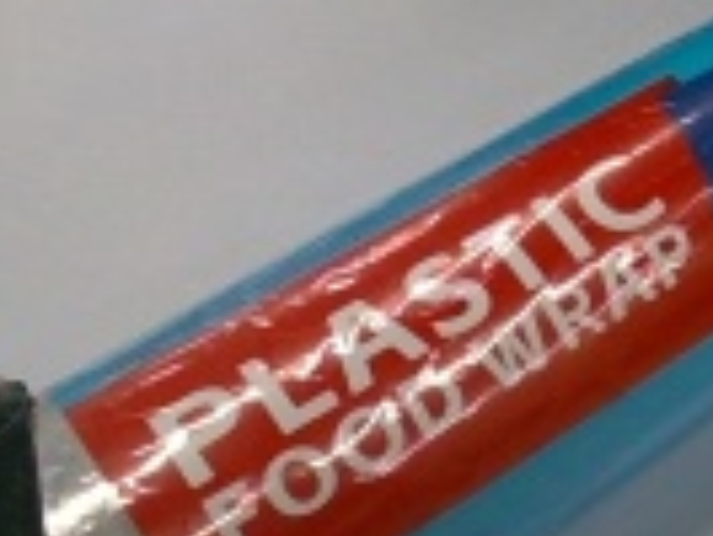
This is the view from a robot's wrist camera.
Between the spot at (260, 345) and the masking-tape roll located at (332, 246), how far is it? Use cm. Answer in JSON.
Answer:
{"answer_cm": null}
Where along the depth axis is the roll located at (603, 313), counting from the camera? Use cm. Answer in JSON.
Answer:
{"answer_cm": 16.7}
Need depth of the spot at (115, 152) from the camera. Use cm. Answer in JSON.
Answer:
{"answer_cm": 30.6}
